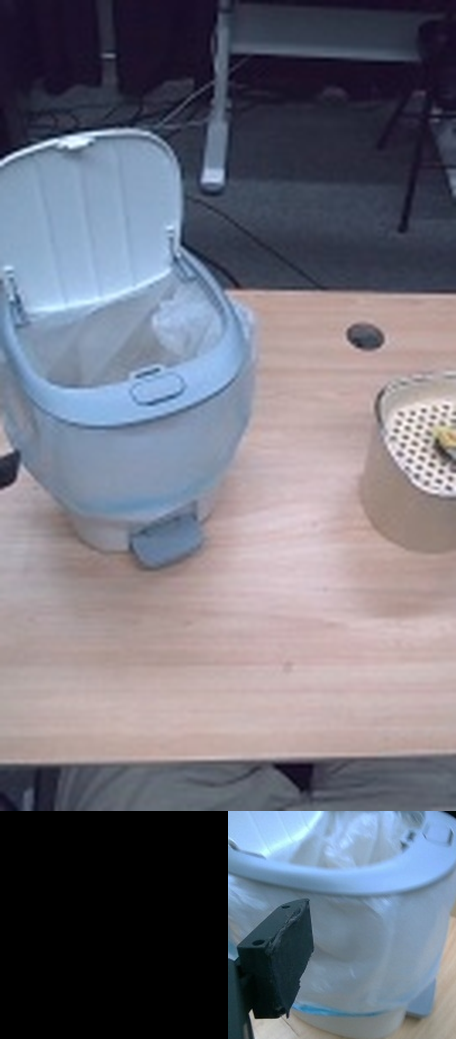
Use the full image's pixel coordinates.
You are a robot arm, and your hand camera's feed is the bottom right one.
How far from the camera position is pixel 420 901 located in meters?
0.151

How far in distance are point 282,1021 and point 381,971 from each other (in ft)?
0.712

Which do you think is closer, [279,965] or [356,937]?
[279,965]

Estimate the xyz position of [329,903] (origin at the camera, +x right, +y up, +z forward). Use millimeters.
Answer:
(-7, 13, 154)

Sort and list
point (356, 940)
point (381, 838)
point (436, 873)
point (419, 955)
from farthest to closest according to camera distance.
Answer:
point (381, 838) → point (419, 955) → point (356, 940) → point (436, 873)

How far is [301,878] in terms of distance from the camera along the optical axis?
0.506 feet

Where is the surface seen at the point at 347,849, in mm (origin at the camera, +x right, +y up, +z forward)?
(8, 90, 293)

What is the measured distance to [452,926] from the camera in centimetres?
45.6

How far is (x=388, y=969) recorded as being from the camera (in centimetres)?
18.6

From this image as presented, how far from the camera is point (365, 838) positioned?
28.3 cm

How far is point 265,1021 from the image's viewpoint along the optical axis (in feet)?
1.157

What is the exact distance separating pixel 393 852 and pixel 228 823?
164 millimetres

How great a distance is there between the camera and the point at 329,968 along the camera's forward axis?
194mm

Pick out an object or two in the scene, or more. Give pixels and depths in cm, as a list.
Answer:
- bin (337, 904): 15.3 cm

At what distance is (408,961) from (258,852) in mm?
155

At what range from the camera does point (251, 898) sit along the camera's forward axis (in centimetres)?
17.5

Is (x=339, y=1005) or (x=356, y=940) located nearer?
(x=356, y=940)

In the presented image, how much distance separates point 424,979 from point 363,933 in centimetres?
9.4
